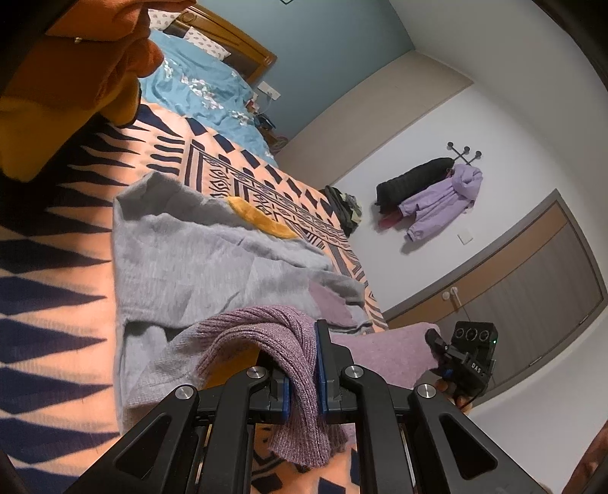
The point at (314, 176) vs the grey sweater seen at (182, 258): is the first one farther from the camera? Yes.
What's the camera's distance to the point at (309, 178), in centimeters? 216.6 cm.
whats closer to the camera the point at (422, 155) or the point at (227, 212) The point at (227, 212).
Depth of the point at (138, 182) from the viewer, in centimeters? 17.4 cm.
Give me the range from the camera to the point at (245, 99). In centimeters, please. 135.3 cm.
Are the camera and the point at (337, 346) separated by more than 20 cm? No.
